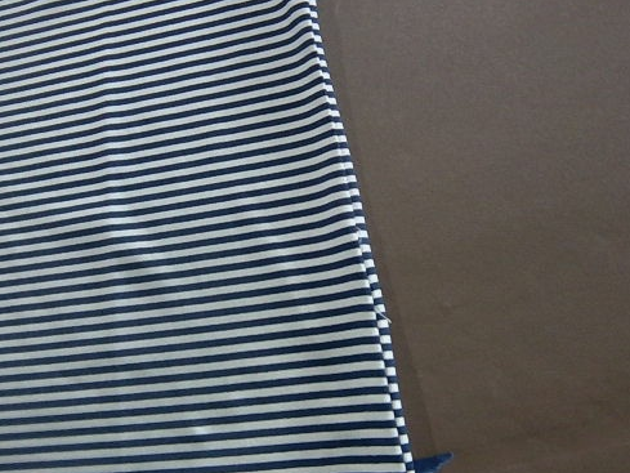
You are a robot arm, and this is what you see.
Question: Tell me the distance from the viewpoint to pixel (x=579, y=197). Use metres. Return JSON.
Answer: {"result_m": 0.239}

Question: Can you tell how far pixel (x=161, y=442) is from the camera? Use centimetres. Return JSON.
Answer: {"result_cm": 24.9}

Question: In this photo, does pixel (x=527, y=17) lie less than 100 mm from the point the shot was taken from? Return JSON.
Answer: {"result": false}

